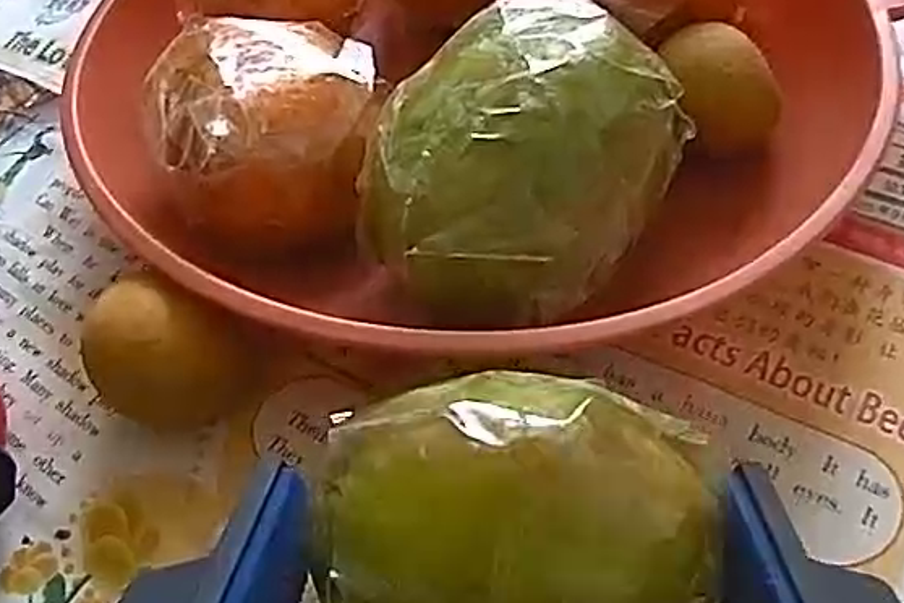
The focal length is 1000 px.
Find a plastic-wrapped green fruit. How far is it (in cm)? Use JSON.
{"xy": [515, 537], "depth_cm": 10.2}
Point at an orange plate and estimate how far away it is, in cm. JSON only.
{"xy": [731, 222], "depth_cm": 16.0}
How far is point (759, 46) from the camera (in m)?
0.184
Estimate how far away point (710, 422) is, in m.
0.148
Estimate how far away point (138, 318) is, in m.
0.147
